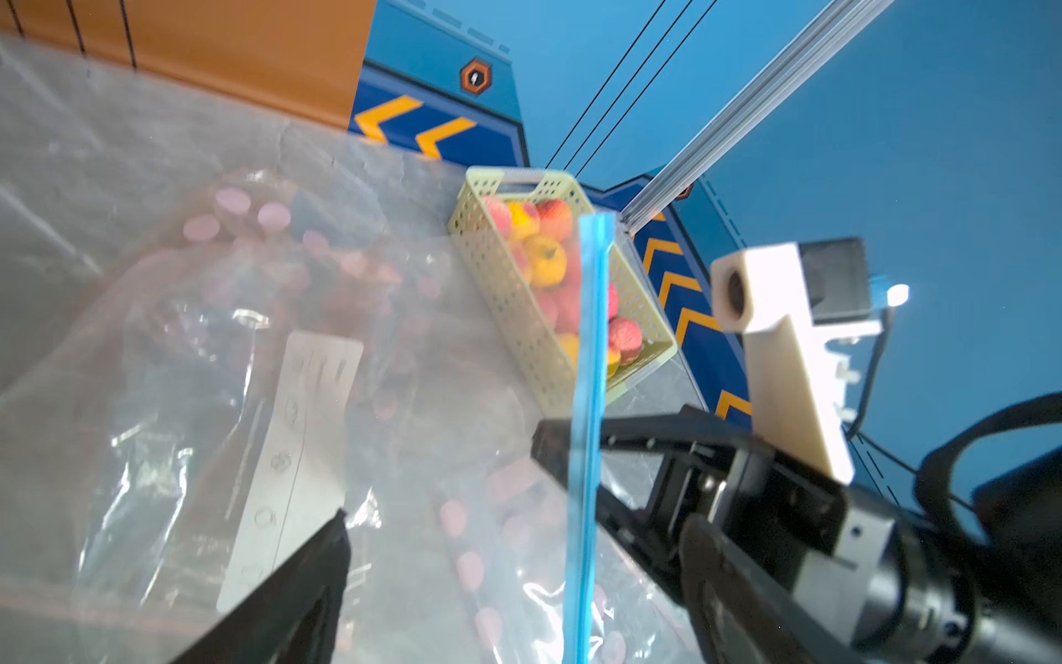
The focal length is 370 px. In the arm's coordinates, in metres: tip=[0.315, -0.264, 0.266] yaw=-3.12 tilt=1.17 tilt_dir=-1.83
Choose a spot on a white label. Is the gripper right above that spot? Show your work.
White label: pixel (296, 492)
Going straight down, the gripper lands at: (328, 582)
Error right in the image ~ -0.038 m
Error up in the image ~ 0.053 m
Image right, in the arm's axes = (cos(yaw), sin(yaw)) = (cos(-3.12), sin(-3.12)) = (-1.000, -0.022)
Image up, in the arm's axes = (-sin(yaw), cos(yaw)) = (0.022, -1.000)
Move = error right * image right + error up * image up = -0.038 * (-1.000, -0.022) + 0.053 * (0.022, -1.000) = (0.039, -0.052) m
Target = tip + move = (0.315, -0.264) + (0.039, -0.052) = (0.354, -0.316) m
Length of the move = sqrt(0.039**2 + (-0.052)**2) = 0.065 m
Lined up (within 0.02 m)? 0.065 >= 0.02, so no
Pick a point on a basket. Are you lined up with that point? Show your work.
Basket: pixel (543, 363)
Going straight down, the gripper lands at: (328, 582)
Error right in the image ~ 0.163 m
Error up in the image ~ 0.195 m
Image right, in the arm's axes = (cos(yaw), sin(yaw)) = (cos(-3.12), sin(-3.12)) = (-1.000, -0.022)
Image up, in the arm's axes = (-sin(yaw), cos(yaw)) = (0.022, -1.000)
Move = error right * image right + error up * image up = 0.163 * (-1.000, -0.022) + 0.195 * (0.022, -1.000) = (-0.159, -0.199) m
Target = tip + move = (0.315, -0.264) + (-0.159, -0.199) = (0.156, -0.463) m
Length of the move = sqrt((-0.159)**2 + (-0.199)**2) = 0.255 m
Lined up (within 0.02 m)? 0.255 >= 0.02, so no
